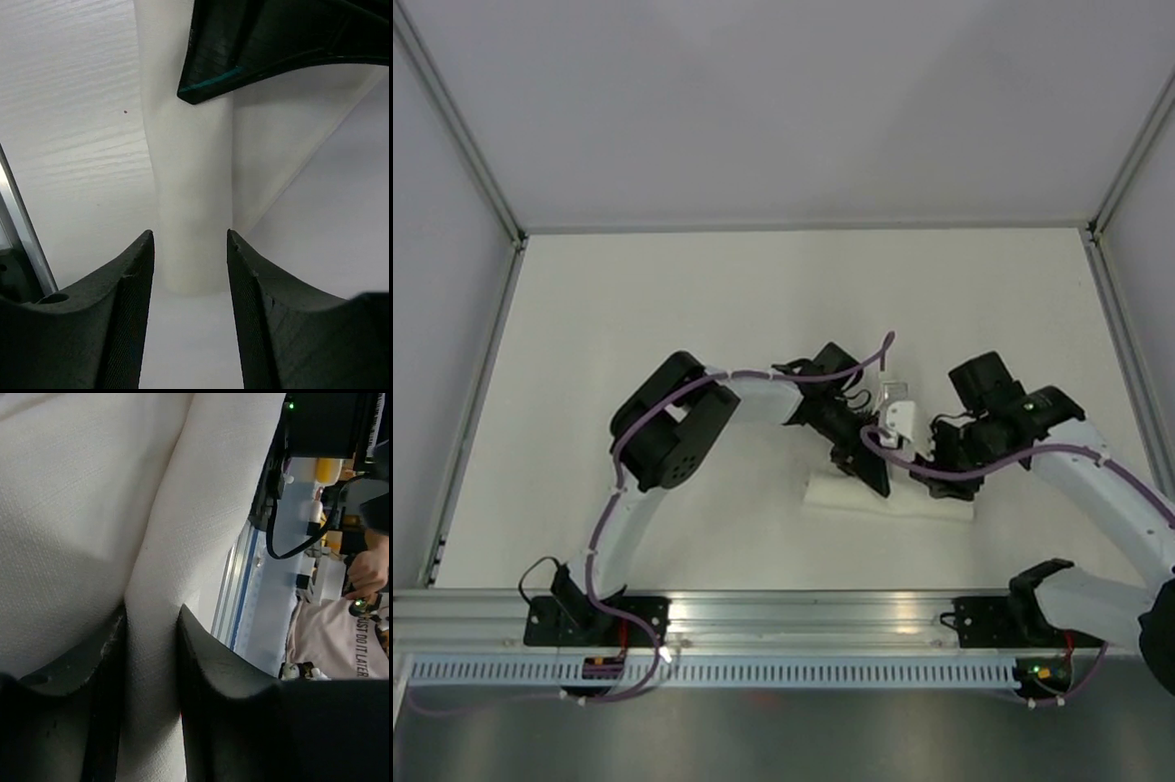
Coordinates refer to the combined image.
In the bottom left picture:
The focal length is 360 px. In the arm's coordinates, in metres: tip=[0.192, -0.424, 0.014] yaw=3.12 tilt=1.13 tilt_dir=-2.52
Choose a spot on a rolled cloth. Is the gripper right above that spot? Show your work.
Rolled cloth: pixel (151, 574)
Spot straight below the gripper: (139, 608)
Gap right in the image ≈ -0.010 m, ignoring height (the point only appears right of the landing spot because of the viewpoint)
Gap up in the image ≈ 0.020 m
Image right, in the arm's axes = (cos(yaw), sin(yaw)) = (cos(3.12), sin(3.12)) = (-1.000, 0.022)
Image up, in the arm's axes = (-sin(yaw), cos(yaw)) = (-0.022, -1.000)
Move = gap right · image right + gap up · image up = -0.010 · (-1.000, 0.022) + 0.020 · (-0.022, -1.000) = (0.010, -0.020) m
Target = tip + move = (0.192, -0.424) + (0.010, -0.020) = (0.202, -0.444) m
Distance to move = √(0.010² + (-0.020)²) = 0.022 m
Lined up (within 0.02 m)? 0.022 ≥ 0.02, so no
